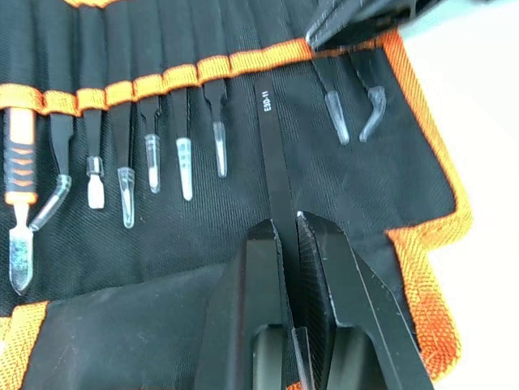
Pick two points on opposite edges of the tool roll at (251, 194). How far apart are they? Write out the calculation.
Physical size ≈ 15.9 cm
Endpoints: (37, 194), (464, 194)
Size in pixels = 464 - 37 = 427 px
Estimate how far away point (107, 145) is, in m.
0.14
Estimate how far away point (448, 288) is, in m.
0.10
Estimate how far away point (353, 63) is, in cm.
14.0
